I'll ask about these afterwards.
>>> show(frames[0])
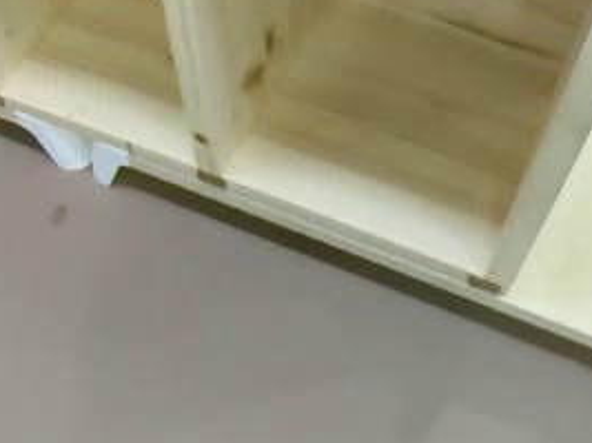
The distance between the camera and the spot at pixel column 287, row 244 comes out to 22.7 inches.
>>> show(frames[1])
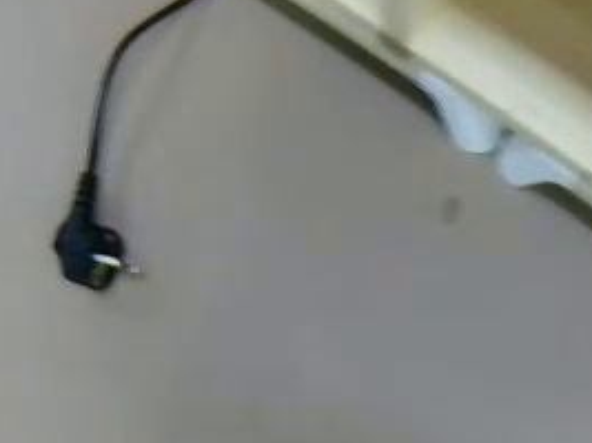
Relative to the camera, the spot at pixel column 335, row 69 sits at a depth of 19.7 inches.
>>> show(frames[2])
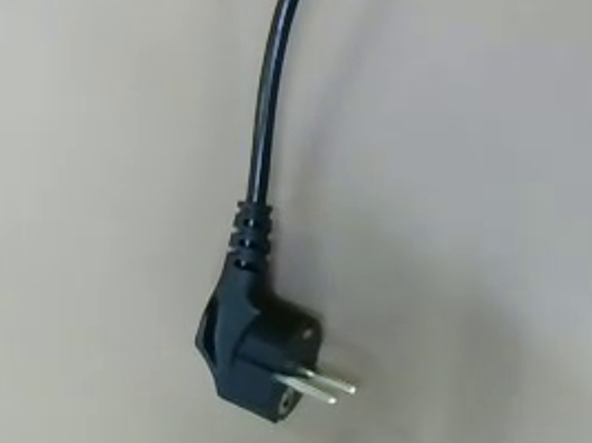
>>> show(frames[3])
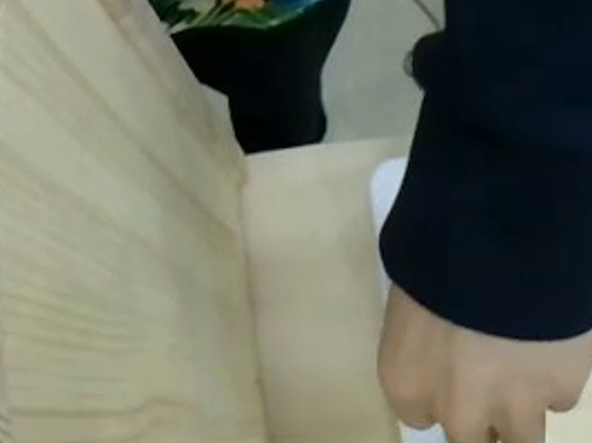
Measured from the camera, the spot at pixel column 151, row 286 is 9.9 inches away.
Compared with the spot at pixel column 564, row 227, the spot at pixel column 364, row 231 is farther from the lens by 6.5 inches.
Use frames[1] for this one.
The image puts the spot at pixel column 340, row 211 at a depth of 18.6 inches.
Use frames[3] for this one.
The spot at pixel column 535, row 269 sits 10.6 inches from the camera.
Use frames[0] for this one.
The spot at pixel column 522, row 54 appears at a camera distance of 22.1 inches.
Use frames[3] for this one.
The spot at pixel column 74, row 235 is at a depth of 7.7 inches.
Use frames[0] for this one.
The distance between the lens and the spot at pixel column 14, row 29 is 21.8 inches.
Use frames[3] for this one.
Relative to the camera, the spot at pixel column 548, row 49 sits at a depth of 9.2 inches.
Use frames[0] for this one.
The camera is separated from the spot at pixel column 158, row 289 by 22.1 inches.
